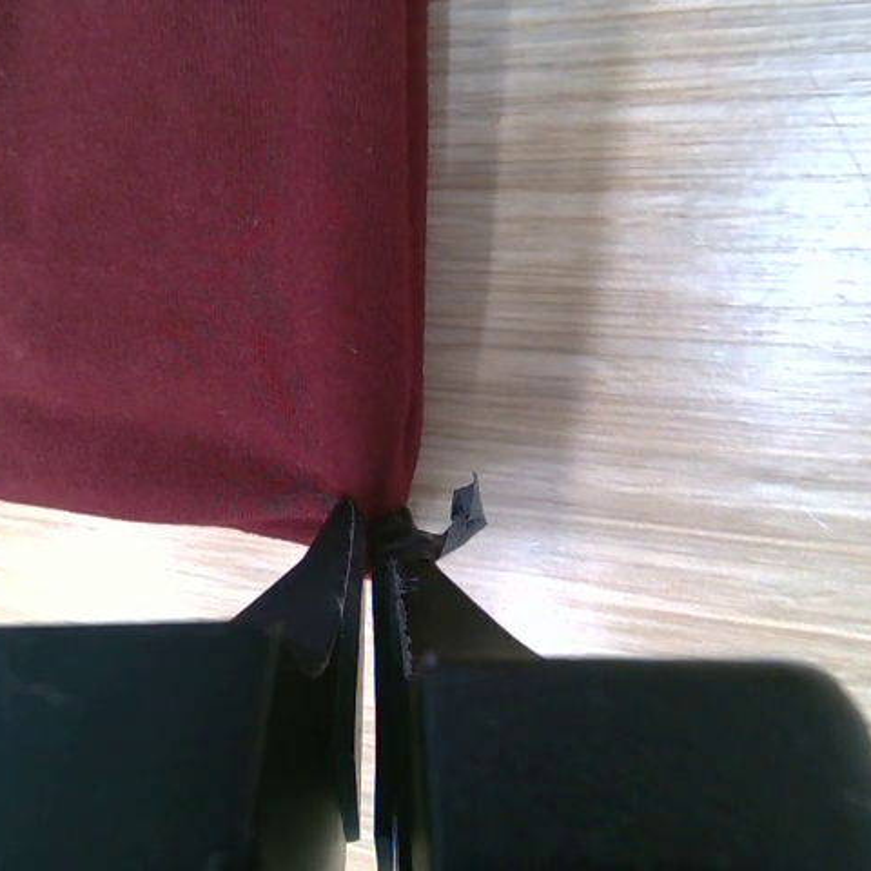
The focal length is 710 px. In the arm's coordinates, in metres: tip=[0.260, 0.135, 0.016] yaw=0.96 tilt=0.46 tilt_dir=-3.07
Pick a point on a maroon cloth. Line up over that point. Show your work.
Maroon cloth: pixel (115, 234)
Going straight down, the gripper lands at: (379, 508)
Offset right in the picture ≈ -0.050 m
Offset up in the picture ≈ 0.056 m
Picture right, in the arm's axes = (cos(yaw), sin(yaw)) = (cos(0.96), sin(0.96)) = (0.574, 0.819)
Picture up, in the arm's axes = (-sin(yaw), cos(yaw)) = (-0.819, 0.574)
Move = offset right * picture right + offset up * picture up = -0.050 * (0.574, 0.819) + 0.056 * (-0.819, 0.574) = (-0.075, -0.009) m
Target = tip + move = (0.260, 0.135) + (-0.075, -0.009) = (0.185, 0.126) m
Length of the move = sqrt((-0.075)^2 + (-0.009)^2) = 0.076 m
Already lined up (within 0.02 m)? 0.076 >= 0.02, so no
